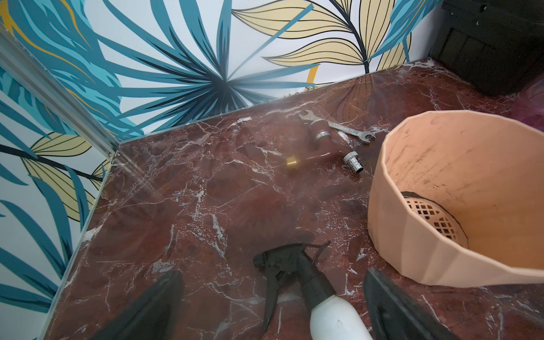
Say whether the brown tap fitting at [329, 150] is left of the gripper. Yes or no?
no
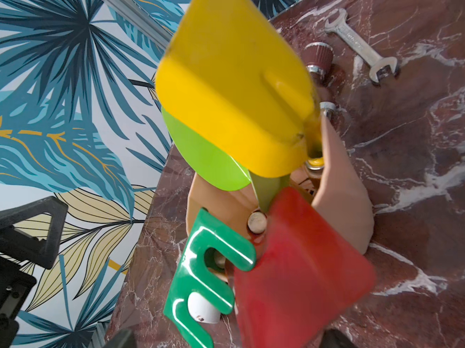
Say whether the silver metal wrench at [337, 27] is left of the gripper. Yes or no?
no
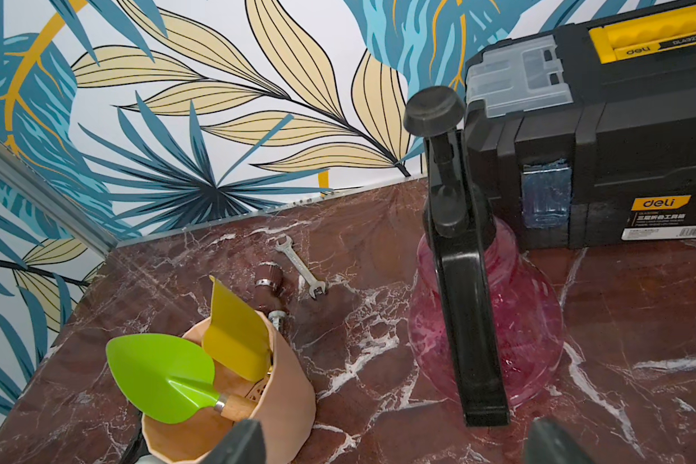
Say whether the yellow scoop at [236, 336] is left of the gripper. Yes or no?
yes
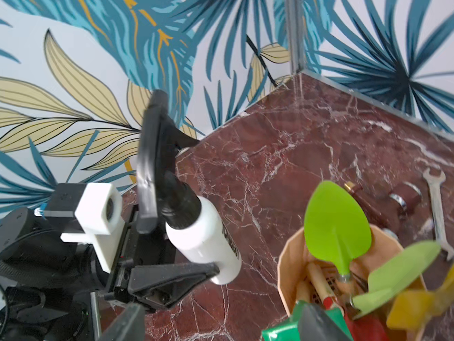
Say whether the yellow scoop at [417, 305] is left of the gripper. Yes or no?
no
